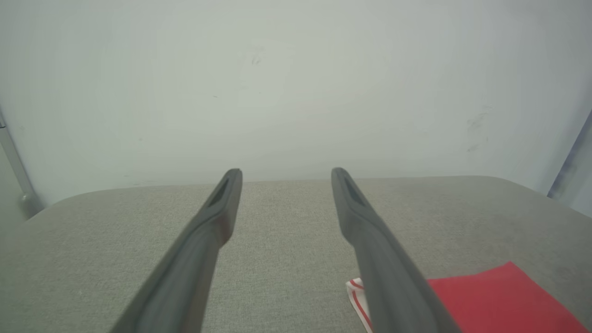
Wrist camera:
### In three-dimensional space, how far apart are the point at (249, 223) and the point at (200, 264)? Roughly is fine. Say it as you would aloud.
thirty centimetres

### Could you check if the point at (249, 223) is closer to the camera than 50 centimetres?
yes

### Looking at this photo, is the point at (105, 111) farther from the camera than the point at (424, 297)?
yes

